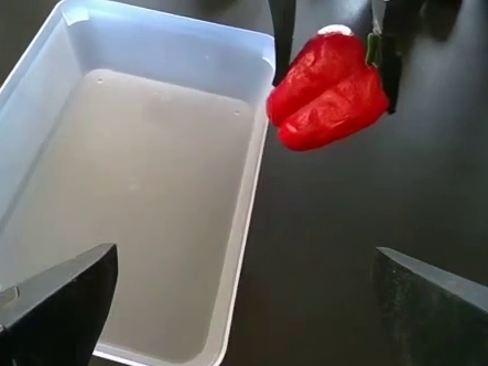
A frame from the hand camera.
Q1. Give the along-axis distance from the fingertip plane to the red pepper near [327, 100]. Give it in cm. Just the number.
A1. 12.5

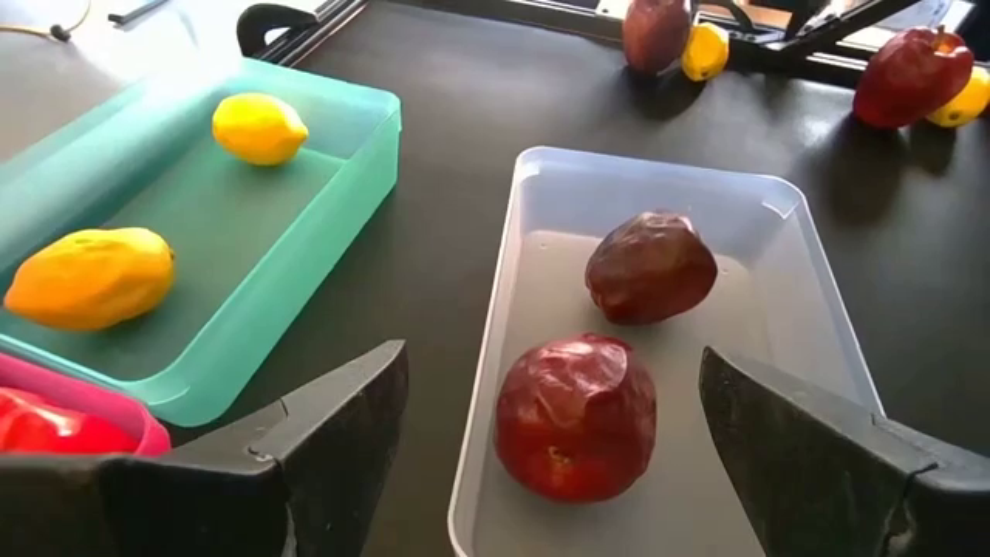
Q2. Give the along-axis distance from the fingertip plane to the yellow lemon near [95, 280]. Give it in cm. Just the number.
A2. 15.2

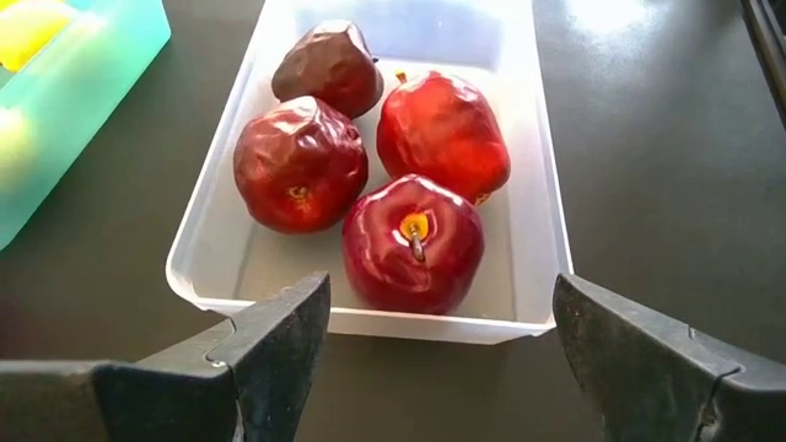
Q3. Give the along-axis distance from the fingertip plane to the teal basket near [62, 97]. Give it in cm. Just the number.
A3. 16.9

